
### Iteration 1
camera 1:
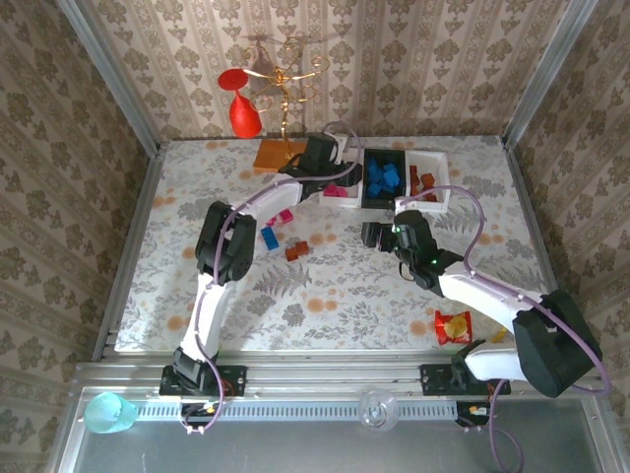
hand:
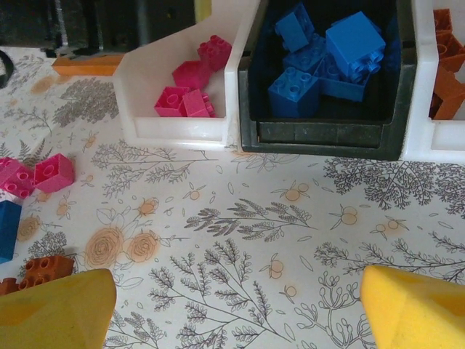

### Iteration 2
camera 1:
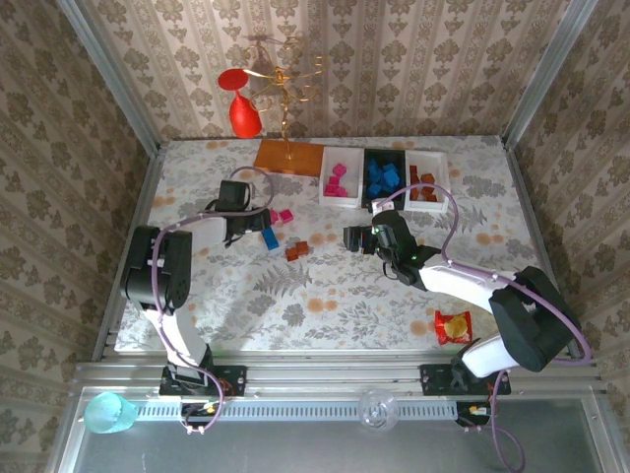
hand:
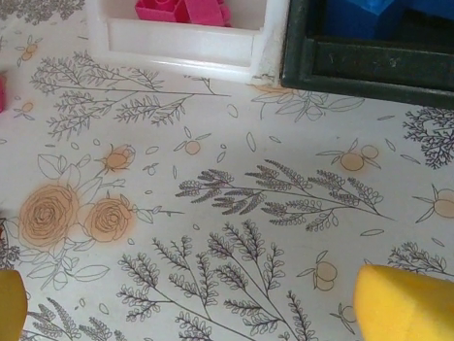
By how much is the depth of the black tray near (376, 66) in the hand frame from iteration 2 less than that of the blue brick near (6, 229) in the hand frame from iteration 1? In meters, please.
0.104
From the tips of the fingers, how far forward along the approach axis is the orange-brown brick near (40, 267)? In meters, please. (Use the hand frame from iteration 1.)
0.121
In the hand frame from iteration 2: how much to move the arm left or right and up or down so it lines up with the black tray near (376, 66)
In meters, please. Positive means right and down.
(0.093, -0.028)
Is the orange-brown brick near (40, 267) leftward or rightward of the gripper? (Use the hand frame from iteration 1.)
left
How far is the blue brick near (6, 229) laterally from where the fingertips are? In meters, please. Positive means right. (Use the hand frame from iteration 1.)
-0.234
